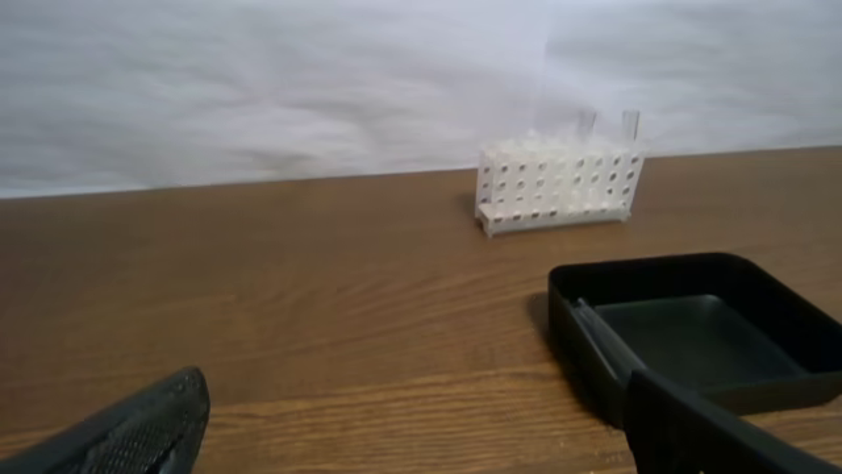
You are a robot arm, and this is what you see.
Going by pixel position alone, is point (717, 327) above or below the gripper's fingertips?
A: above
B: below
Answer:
A
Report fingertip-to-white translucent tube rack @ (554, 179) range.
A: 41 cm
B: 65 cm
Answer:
A
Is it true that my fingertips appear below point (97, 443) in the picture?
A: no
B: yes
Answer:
A
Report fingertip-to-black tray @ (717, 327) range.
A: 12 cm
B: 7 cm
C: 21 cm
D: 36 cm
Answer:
D
